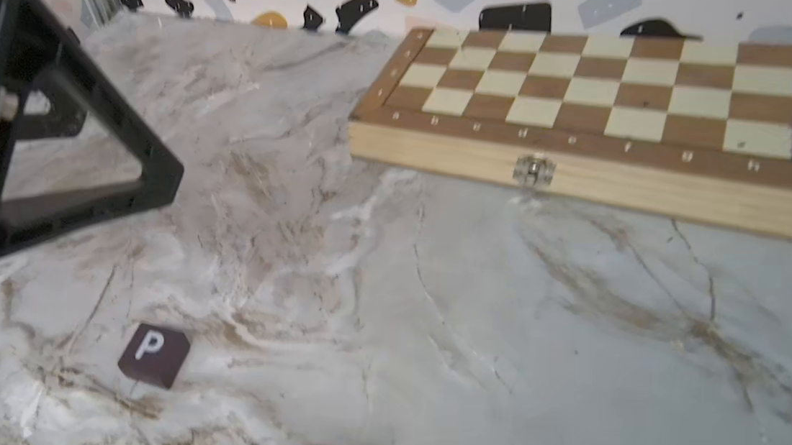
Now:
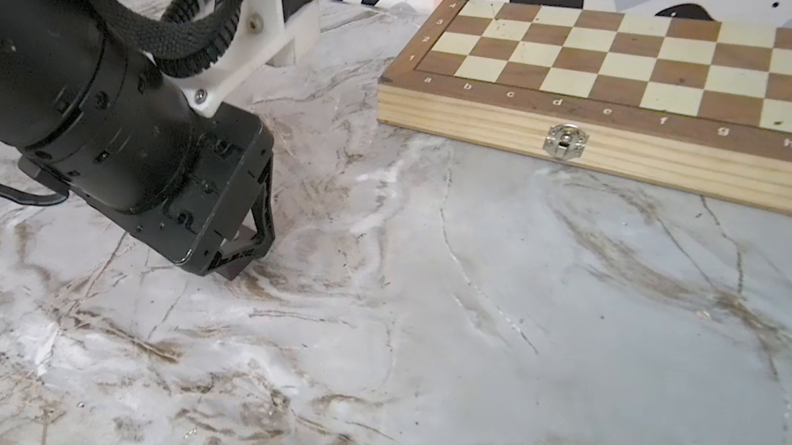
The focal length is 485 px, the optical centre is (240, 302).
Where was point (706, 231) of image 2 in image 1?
[678, 256]
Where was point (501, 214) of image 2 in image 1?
[474, 248]
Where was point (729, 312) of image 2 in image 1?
[702, 341]
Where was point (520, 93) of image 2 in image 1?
[486, 125]
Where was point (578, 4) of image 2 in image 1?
[545, 25]
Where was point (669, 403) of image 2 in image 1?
[643, 441]
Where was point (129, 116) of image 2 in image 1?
moved
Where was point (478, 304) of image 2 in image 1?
[452, 344]
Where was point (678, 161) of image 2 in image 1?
[645, 186]
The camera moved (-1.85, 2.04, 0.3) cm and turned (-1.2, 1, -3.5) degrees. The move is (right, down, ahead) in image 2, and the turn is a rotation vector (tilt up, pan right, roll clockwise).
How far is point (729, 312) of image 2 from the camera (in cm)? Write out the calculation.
Match in image 1: (702, 341)
Lens distortion: small
With the camera's turn undone = (702, 341) rotated by (1.2, -1, 3.5) degrees = (682, 358)
Shift in x = 682 - 729 = -47 px
Pixels from centre = 682 - 240 = 442 px
Depth = (focal length * move right - pixels from centre * move ahead) / shift = (485 * (-1.85) - 442 * 0.3) / (-47) = (-897.25 - 132.6) / (-47) = -1029.85 / (-47) = 21.9 cm
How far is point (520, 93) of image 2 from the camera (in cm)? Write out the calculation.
Match in image 1: (486, 125)
Lens distortion: small, but non-square pixels can throw off triangulation
Estimated depth: about 29.3 cm
